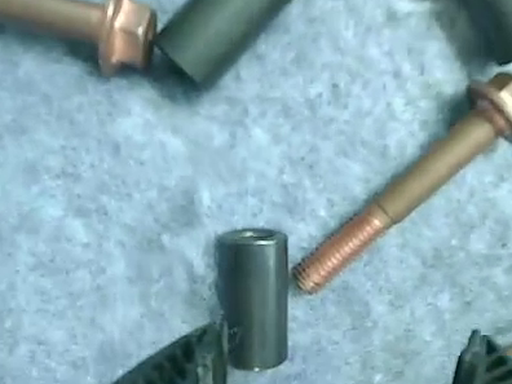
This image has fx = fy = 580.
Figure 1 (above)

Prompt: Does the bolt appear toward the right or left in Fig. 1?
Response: right

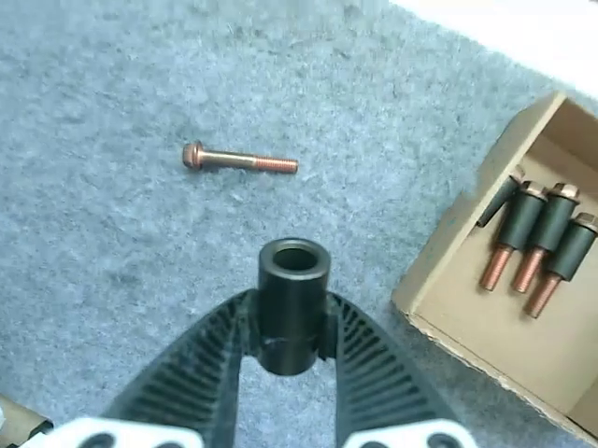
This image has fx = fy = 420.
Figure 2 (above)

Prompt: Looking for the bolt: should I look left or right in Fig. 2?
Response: left

